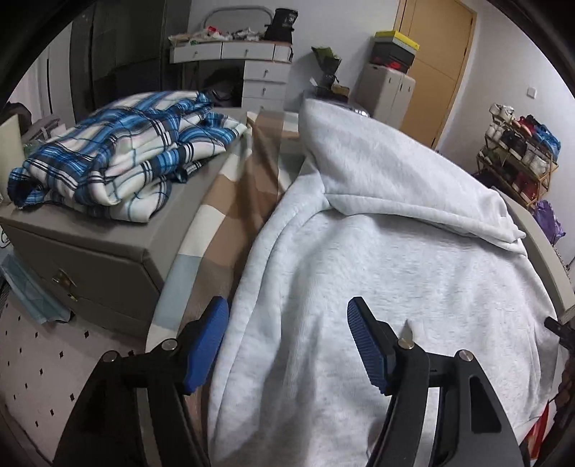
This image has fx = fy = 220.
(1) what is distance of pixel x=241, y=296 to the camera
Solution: 5.2 in
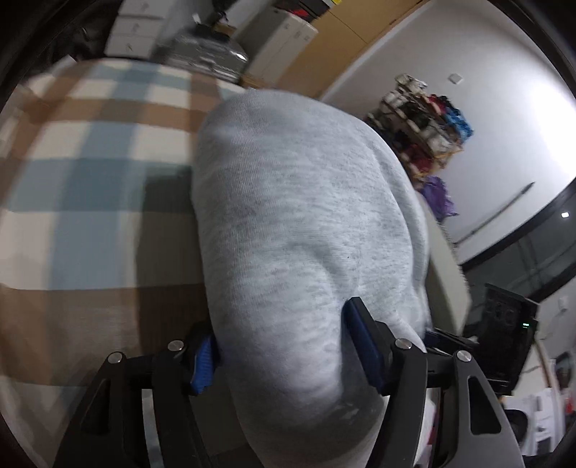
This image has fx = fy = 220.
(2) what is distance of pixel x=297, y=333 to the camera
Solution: 3.4 in
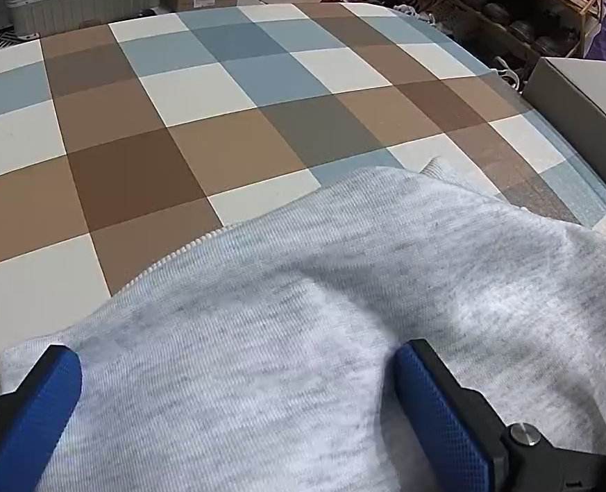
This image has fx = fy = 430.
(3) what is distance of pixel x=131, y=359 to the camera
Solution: 4.5 in
